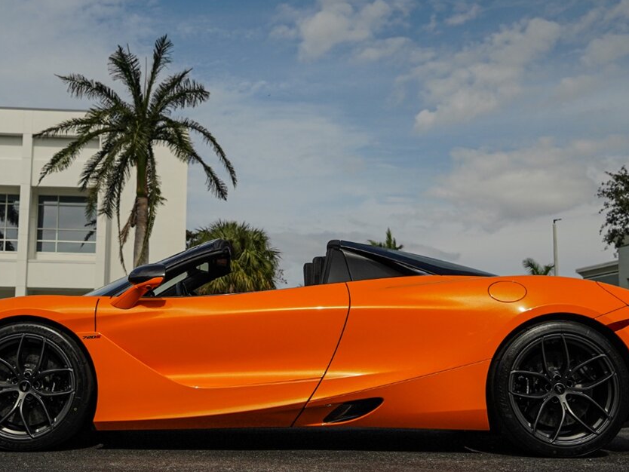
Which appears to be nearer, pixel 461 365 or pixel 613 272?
pixel 461 365

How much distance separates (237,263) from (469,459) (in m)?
28.8

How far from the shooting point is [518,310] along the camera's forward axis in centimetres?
438

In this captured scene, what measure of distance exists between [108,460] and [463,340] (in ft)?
6.26

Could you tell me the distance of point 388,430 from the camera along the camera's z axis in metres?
5.58

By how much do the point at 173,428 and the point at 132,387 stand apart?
12.2 inches

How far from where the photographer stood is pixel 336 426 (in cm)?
432

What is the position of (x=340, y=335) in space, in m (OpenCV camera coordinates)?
(0.14, 0.52, 4.31)

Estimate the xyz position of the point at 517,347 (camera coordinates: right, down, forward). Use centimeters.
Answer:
(105, 58, 430)

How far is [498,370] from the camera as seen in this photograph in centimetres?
429

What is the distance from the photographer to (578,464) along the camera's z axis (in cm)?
404

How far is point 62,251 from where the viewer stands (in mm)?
37549

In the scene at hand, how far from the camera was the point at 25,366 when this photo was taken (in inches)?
169

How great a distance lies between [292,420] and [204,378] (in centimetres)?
51

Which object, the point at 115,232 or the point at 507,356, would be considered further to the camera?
the point at 115,232

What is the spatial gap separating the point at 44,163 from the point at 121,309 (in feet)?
111

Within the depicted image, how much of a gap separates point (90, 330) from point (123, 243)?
2128 centimetres

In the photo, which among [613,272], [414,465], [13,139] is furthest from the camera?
[613,272]

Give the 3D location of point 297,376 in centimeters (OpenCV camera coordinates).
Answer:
(-9, 73, 425)

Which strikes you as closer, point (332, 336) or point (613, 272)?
point (332, 336)

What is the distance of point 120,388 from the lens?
168 inches

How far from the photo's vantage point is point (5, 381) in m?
4.32

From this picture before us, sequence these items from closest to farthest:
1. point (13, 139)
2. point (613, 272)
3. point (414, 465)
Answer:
point (414, 465)
point (13, 139)
point (613, 272)
